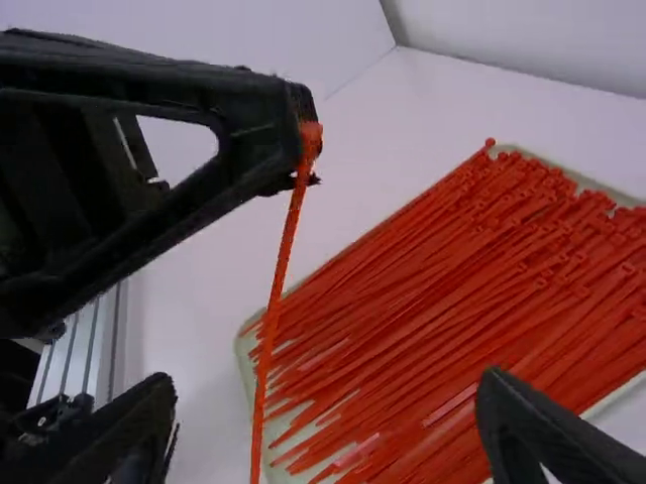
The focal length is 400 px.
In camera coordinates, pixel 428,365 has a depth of 316 mm.
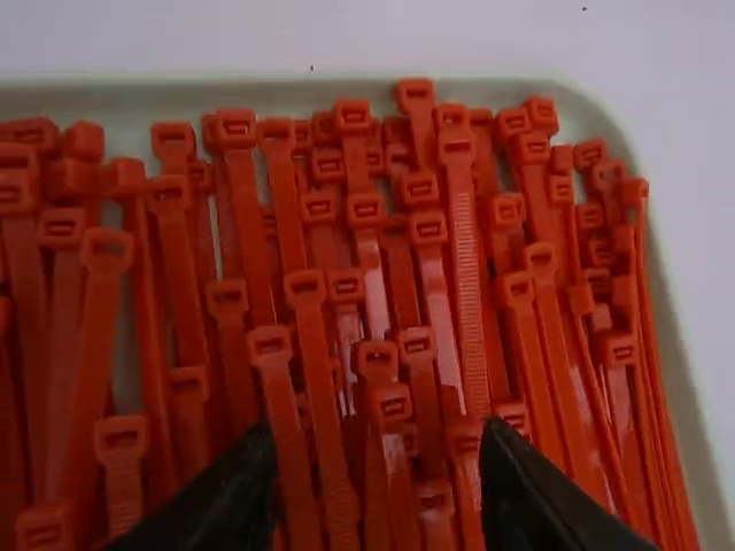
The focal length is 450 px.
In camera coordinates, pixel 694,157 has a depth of 167 mm.
